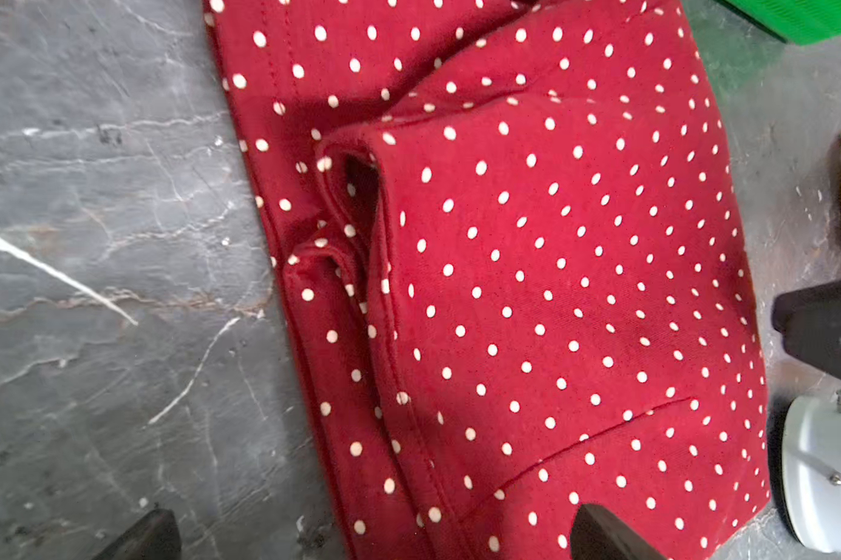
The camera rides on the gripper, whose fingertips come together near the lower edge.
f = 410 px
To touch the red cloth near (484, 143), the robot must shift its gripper 1.2 inches to the right, 2.9 inches up and 2.3 inches forward.
